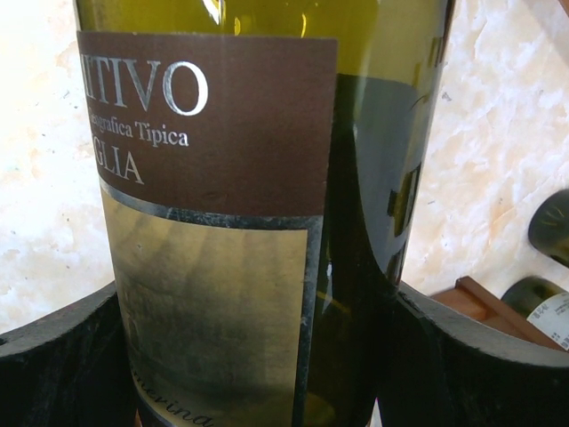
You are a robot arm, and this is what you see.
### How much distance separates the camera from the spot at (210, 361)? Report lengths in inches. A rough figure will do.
3 in

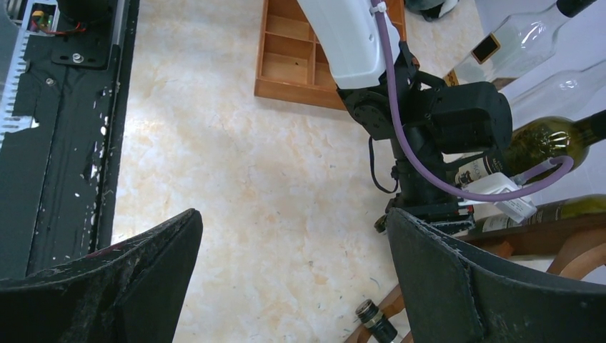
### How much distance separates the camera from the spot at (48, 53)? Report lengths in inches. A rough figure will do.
17 in

